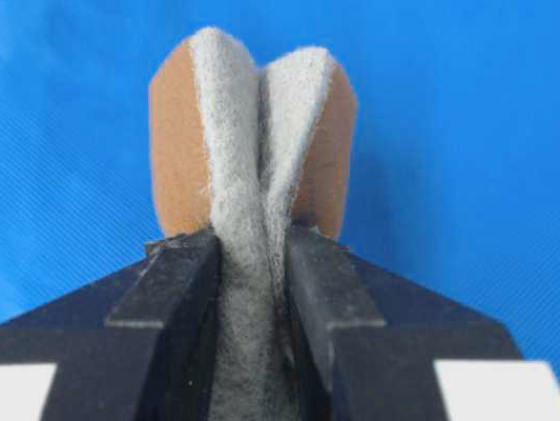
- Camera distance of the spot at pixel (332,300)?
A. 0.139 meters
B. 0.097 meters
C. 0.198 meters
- B
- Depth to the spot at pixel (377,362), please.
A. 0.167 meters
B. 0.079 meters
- B
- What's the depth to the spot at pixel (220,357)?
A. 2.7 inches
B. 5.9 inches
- B
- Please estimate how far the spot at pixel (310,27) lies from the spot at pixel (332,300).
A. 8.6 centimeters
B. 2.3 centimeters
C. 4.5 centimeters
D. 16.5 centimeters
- D
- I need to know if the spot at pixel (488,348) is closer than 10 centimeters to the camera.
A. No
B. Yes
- B
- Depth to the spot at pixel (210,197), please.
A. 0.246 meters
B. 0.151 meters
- B
